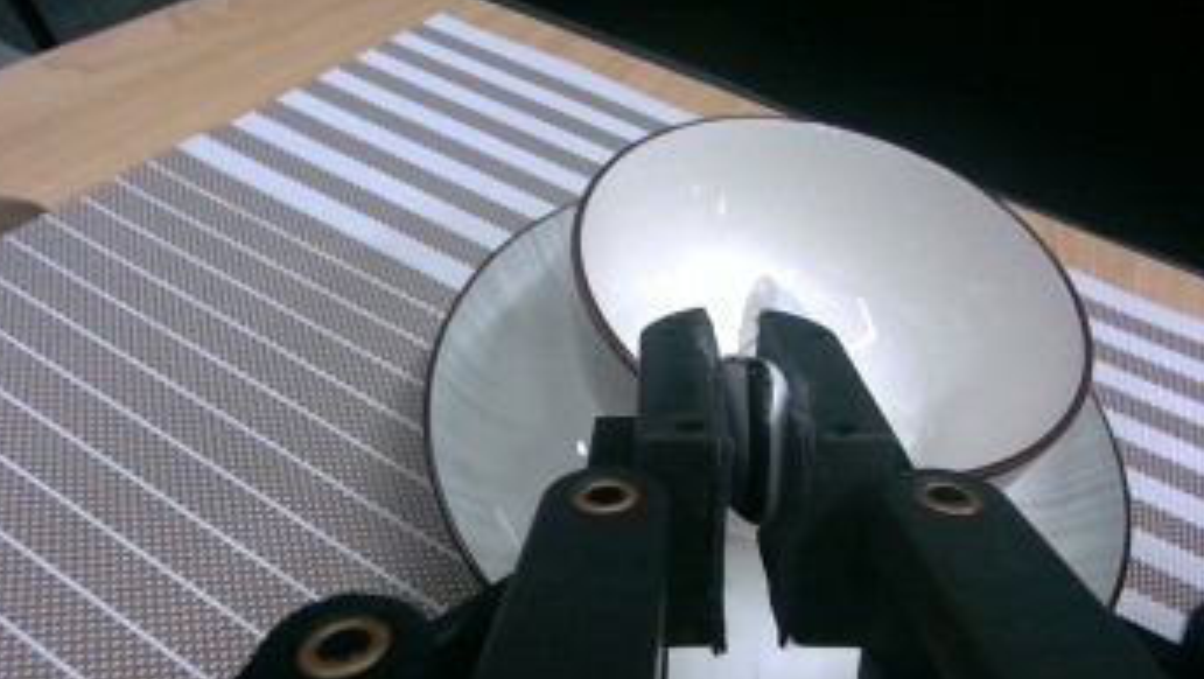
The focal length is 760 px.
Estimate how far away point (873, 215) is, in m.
0.204
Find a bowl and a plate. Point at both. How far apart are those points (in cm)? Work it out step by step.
Bowl: pixel (750, 215), depth ≈ 20.5 cm
Plate: pixel (530, 376), depth ≈ 20.7 cm
Difference in the image plane ≈ 7.4 cm
Depth difference = 20.7 - 20.5 = 0.2 cm
Total distance = √(difference in the image plane² + depth difference²) = √(7.4² + 0.2²) = 7.4 cm
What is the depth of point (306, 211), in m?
0.265
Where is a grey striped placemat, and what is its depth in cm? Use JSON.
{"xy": [180, 341], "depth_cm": 22.1}
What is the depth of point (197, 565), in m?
0.179
